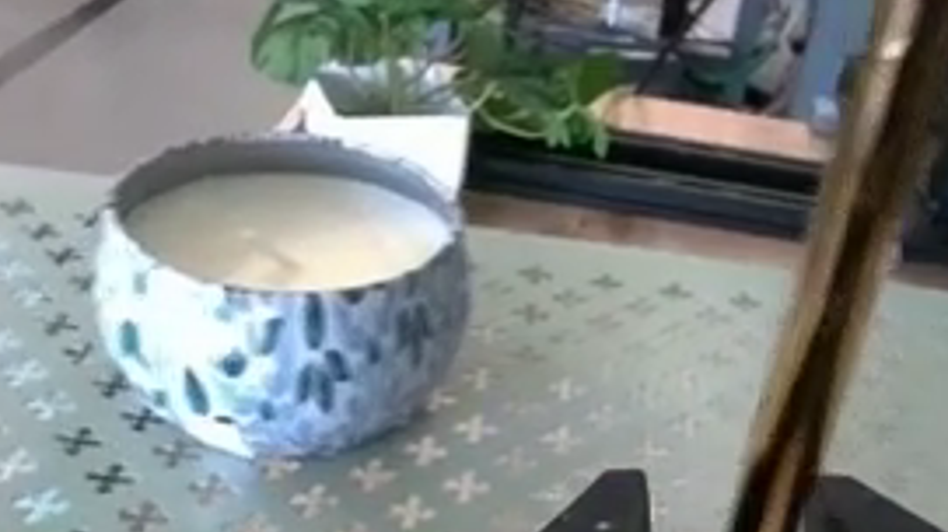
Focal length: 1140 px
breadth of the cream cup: 6.1 centimeters
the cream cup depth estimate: 18.4 centimeters
